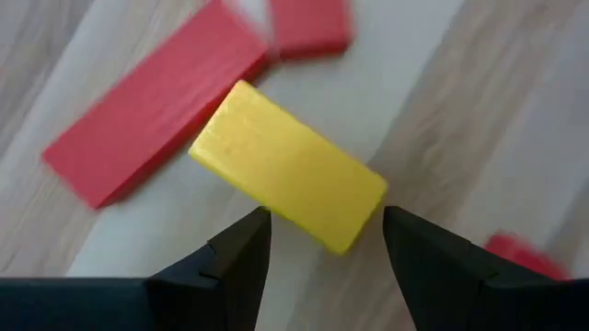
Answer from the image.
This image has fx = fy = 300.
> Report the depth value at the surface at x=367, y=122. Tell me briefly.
Roughly 5.0 inches from the viewpoint.
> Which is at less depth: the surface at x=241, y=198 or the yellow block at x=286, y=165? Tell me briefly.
That's the yellow block at x=286, y=165.
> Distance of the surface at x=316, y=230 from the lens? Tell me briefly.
Around 3.8 inches.
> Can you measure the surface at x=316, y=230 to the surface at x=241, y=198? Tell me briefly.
Approximately 1.6 inches.
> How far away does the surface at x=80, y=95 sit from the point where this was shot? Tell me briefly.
Somewhere near 4.6 inches.
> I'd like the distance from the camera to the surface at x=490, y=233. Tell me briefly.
It's roughly 5.3 inches from the lens.
